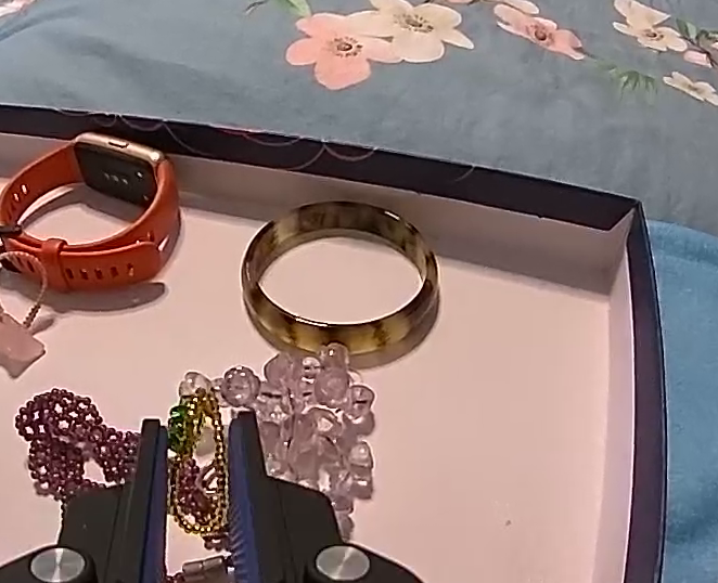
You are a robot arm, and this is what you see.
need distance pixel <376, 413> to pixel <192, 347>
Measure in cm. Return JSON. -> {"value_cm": 5.8}
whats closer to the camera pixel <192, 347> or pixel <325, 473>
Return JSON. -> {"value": "pixel <325, 473>"}
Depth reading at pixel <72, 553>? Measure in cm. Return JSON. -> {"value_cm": 7.5}
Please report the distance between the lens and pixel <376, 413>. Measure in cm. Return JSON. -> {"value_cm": 18.2}
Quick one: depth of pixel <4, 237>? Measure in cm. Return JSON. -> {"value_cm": 20.1}
